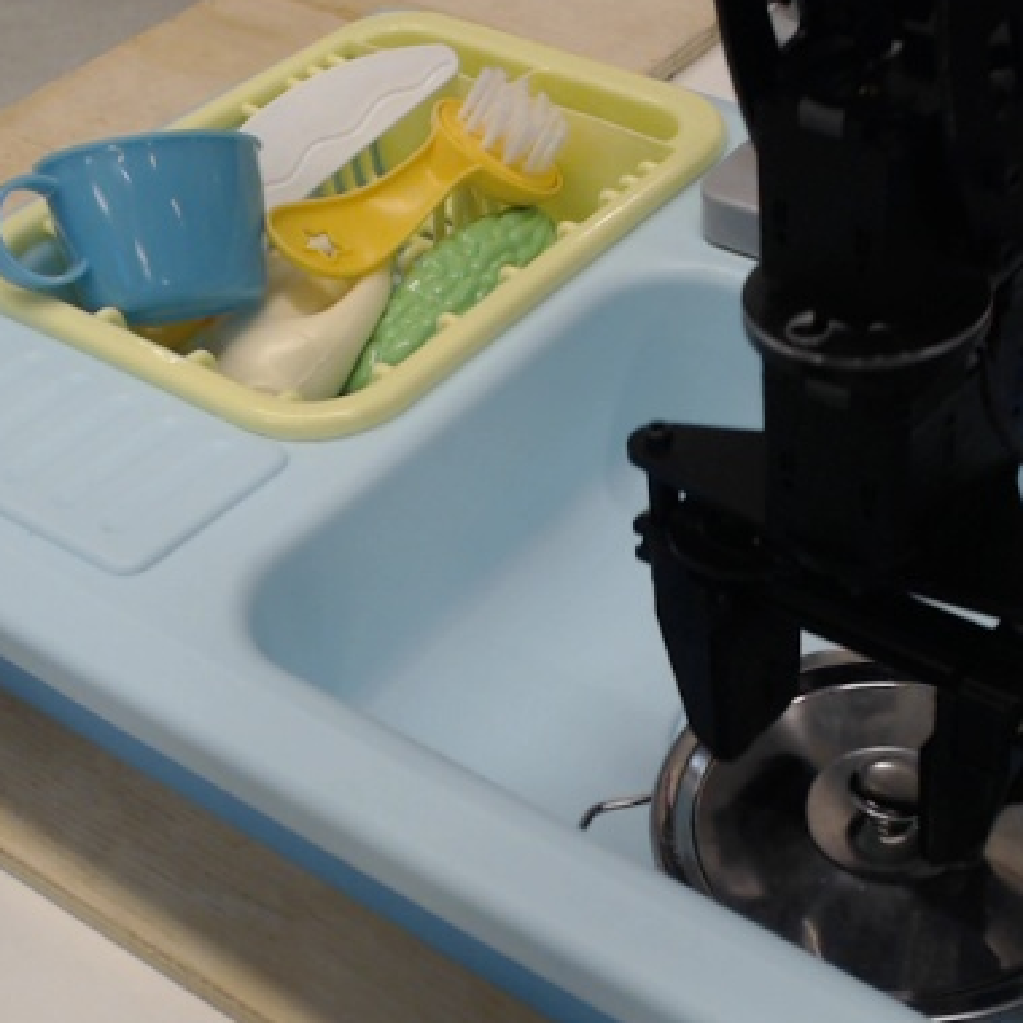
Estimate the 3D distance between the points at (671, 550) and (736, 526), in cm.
1.4
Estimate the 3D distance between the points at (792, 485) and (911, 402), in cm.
3.2
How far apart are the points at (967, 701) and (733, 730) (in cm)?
7.0
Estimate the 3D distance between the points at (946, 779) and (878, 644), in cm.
2.7
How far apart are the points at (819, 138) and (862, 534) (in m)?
0.07
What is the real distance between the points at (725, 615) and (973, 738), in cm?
5.7
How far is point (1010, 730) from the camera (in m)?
0.28
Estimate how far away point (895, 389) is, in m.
0.25
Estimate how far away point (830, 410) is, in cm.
26.5
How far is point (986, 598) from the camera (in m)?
0.27
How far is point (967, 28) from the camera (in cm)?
21.2
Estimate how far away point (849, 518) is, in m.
0.28
